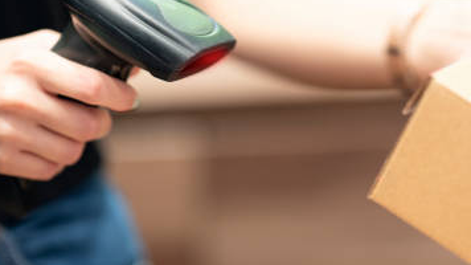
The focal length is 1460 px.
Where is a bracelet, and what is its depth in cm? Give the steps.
Location: (400, 47)
Endpoints: (402, 93), (413, 7)
Span in the image = √((413 - 402)² + (93 - 7)²) = 87 px
Actual span ≈ 6.1 cm
Depth = focal length × actual span / span in the image = 1460 × 6.1 / 87 = 102.4 cm
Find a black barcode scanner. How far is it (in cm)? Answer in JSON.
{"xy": [114, 51], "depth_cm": 84.7}
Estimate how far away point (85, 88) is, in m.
0.860
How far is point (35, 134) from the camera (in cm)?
87.2
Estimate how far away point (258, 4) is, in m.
1.072
